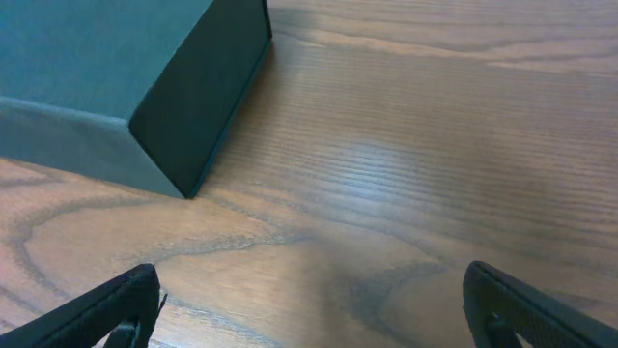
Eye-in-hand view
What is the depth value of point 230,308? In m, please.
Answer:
approximately 0.180 m
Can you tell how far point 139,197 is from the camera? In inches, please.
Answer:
approximately 8.7 in
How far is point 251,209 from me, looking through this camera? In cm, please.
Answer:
approximately 21.1 cm
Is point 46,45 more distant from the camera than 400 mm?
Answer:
no
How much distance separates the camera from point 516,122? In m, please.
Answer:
approximately 0.232 m
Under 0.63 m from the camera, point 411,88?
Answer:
yes
